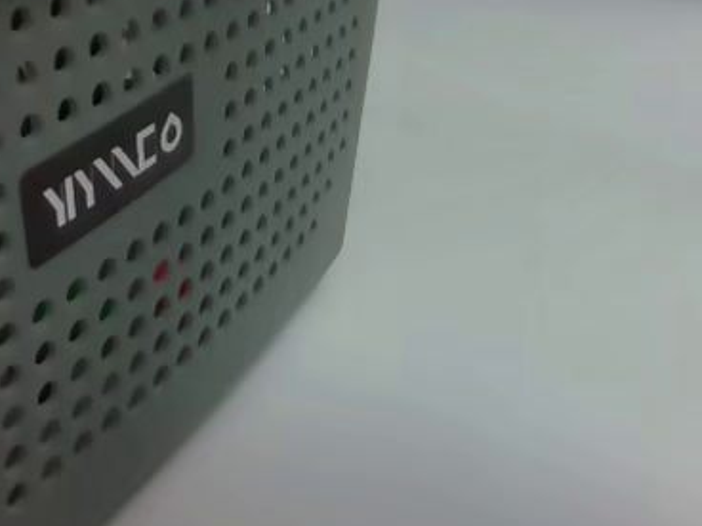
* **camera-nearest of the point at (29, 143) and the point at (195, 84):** the point at (29, 143)
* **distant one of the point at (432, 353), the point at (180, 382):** the point at (432, 353)
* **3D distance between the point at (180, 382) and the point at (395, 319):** 11 centimeters
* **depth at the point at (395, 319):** 39 centimeters
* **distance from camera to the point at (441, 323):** 39 centimeters
